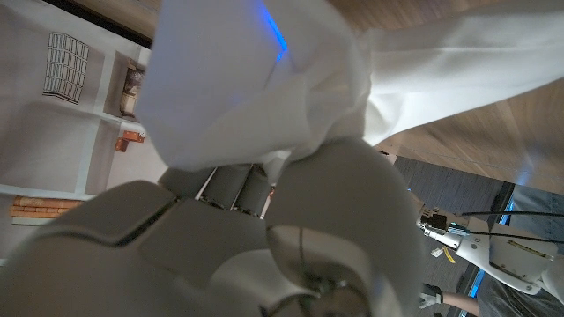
In this picture, how far from the camera is the spot at pixel (483, 189)? (in millimeters) Answer in JSON.
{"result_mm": 1508}
How much distance separates the camera from the spot at pixel (481, 197)? (in millimeters) Answer in JSON.
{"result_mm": 1507}
Report the depth value at the spot at pixel (112, 89). (in millimeters) Answer in JSON.
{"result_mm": 488}
The spot at pixel (142, 156) and the spot at pixel (442, 121): distance? (in millimeters) Answer in JSON.
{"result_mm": 714}
Please report the distance between the lens and the spot at pixel (451, 273). (in millimeters) Answer in JSON.
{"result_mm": 1621}
I want to know how far the spot at pixel (442, 121) is from the camera. (in millimeters) Answer in JSON.
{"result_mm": 351}
